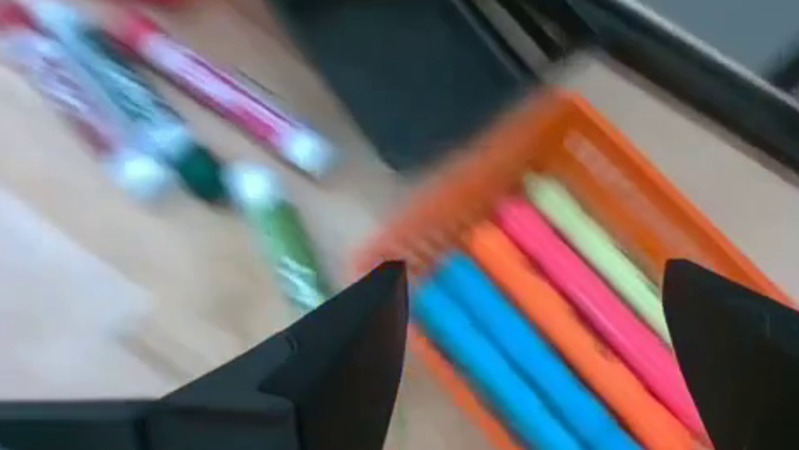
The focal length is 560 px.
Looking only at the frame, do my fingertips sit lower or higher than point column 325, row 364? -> Higher.
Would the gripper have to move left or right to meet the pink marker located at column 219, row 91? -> Left.
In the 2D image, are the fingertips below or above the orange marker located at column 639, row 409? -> Above.
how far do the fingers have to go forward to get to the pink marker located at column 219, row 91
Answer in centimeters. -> About 14.8 cm.
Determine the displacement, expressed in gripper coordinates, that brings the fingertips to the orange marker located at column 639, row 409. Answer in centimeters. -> Right: 5.1 cm, down: 10.4 cm, forward: 7.6 cm.
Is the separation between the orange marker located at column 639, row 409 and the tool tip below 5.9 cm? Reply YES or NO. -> NO.
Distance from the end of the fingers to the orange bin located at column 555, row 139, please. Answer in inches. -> About 5.3 in.
